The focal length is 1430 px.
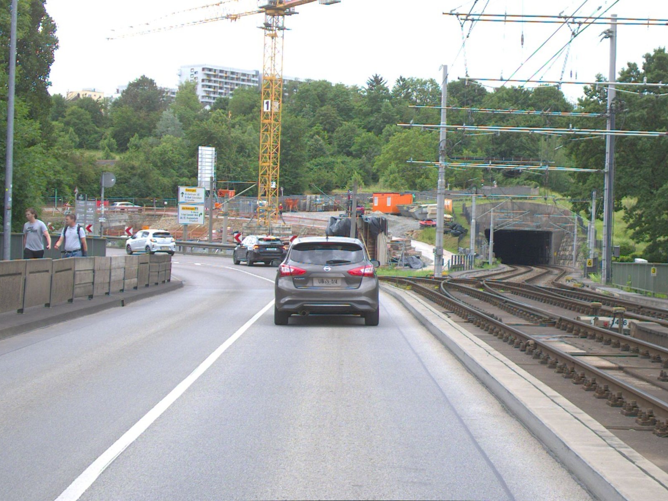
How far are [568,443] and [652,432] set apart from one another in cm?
203

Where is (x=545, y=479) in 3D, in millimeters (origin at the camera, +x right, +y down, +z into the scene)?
(1317, 1411, 8877)

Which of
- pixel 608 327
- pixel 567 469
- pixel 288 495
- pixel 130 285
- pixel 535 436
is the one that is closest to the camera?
pixel 288 495

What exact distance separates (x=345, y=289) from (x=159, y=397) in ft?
33.6

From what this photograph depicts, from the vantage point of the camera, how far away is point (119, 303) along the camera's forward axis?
92.1 feet

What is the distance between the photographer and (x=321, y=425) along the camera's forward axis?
11.3 m

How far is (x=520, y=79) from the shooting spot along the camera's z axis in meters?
31.3

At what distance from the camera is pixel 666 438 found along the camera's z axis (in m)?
11.1

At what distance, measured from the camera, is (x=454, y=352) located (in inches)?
739

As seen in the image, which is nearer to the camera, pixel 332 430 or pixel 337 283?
pixel 332 430

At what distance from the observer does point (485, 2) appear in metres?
42.9

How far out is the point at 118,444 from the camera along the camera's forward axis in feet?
33.0

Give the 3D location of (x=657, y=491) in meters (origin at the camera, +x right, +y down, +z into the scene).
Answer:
(1.79, 1.32, 7.88)

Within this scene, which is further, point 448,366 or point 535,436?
point 448,366

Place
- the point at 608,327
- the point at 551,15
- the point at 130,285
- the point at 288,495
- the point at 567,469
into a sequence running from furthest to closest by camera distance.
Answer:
the point at 551,15 > the point at 130,285 > the point at 608,327 > the point at 567,469 > the point at 288,495

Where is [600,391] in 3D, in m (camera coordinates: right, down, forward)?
(2.68, 1.41, 14.35)

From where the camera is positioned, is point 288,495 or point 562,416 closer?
point 288,495

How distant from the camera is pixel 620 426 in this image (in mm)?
11787

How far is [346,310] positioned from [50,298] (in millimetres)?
4797

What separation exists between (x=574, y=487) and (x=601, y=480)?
0.29m

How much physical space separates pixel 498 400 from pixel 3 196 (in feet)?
70.7

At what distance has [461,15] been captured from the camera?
42.7 metres

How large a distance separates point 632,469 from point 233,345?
1141 cm
